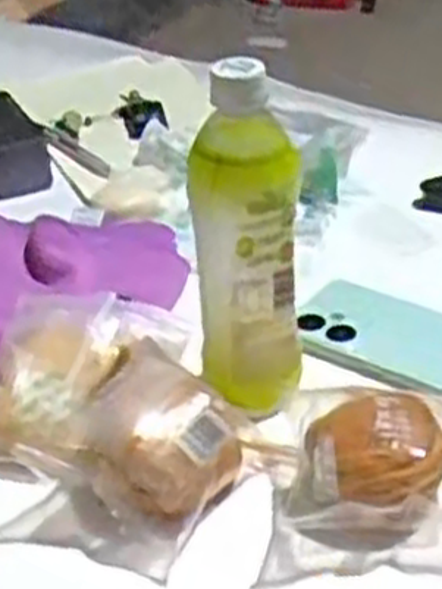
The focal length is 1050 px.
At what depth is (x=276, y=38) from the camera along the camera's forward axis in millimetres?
2791

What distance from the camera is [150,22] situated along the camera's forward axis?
2.76m

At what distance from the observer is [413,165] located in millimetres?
1164

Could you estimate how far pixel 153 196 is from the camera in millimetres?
889

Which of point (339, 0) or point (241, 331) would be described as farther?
point (339, 0)

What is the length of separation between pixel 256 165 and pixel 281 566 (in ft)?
0.71

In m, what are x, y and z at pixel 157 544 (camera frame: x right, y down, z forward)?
(-0.034, 0.134, 0.557)

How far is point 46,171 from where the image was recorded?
36.26 inches

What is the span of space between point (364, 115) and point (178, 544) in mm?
651

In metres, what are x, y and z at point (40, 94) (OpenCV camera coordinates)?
(-0.186, -0.205, 1.114)

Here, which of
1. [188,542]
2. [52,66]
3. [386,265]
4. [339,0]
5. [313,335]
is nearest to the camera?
[188,542]

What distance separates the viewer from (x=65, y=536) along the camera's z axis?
57.9 centimetres

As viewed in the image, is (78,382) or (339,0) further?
(339,0)

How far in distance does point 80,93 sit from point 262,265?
54.5 cm

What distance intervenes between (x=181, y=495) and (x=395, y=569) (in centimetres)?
12.2

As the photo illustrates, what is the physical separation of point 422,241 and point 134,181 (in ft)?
1.67

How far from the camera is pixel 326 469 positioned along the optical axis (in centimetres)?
54.0

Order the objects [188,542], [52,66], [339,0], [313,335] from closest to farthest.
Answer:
1. [188,542]
2. [313,335]
3. [52,66]
4. [339,0]

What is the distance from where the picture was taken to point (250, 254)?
59.4 centimetres

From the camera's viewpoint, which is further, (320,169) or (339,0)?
(339,0)

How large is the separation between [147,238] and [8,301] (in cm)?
12.3

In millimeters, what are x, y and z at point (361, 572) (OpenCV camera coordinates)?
(76, 149, 550)

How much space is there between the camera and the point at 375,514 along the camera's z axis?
544 mm
